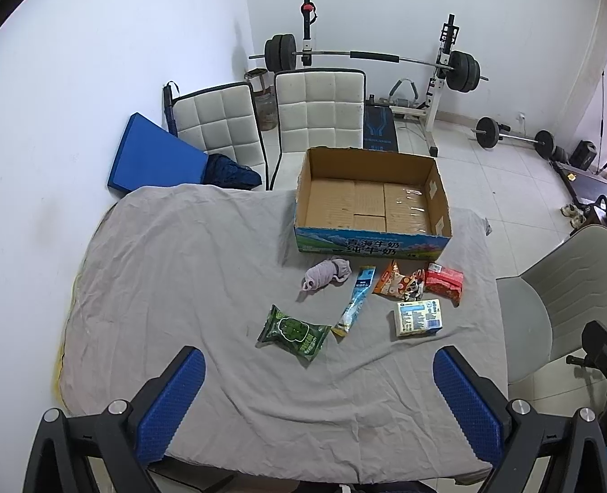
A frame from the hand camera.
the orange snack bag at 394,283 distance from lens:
21.4 in
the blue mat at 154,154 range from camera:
34.7 in
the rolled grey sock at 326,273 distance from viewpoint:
22.4 in
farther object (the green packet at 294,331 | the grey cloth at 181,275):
The grey cloth
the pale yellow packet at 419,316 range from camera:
19.2 in
